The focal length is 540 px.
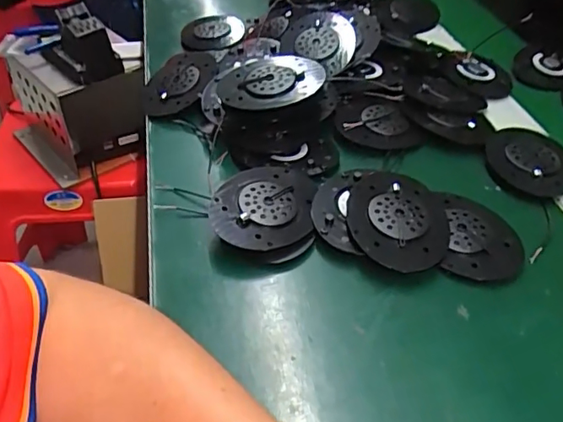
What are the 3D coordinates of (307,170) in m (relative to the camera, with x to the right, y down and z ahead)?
(0.020, -0.031, 0.415)

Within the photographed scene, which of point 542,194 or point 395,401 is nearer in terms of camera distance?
point 395,401

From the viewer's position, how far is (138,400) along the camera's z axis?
0.714 ft

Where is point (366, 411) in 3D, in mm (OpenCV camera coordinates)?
(45, 107, 289)

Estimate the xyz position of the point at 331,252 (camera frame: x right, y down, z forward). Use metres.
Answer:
(0.033, 0.028, 0.357)

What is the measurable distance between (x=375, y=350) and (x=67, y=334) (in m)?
0.167

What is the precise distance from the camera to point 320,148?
434mm

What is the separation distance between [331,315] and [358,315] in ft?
0.053

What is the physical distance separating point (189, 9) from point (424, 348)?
0.501 metres

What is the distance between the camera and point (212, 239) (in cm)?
37.7

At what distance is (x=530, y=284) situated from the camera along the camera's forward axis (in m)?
0.346

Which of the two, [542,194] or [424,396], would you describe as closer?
[424,396]

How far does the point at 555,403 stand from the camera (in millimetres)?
289

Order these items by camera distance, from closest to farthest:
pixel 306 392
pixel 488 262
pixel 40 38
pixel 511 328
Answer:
pixel 306 392, pixel 511 328, pixel 488 262, pixel 40 38

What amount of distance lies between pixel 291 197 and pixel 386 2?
1.168 feet

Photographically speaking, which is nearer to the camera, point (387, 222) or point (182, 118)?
point (387, 222)

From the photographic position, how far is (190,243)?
370mm

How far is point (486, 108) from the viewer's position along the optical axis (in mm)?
485

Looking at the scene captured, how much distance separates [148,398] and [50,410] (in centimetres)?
5.7

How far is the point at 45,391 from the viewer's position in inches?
9.54

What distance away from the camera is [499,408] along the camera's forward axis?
288 millimetres

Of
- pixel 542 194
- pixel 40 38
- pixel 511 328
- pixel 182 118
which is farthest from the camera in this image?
pixel 40 38

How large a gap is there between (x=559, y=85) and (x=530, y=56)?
0.047m
